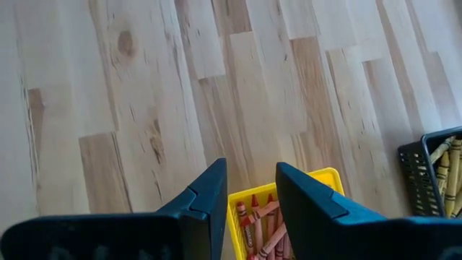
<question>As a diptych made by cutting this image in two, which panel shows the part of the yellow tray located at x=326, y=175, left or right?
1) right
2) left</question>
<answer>1</answer>
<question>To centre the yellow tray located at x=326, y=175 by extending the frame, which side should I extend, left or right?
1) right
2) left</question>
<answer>1</answer>
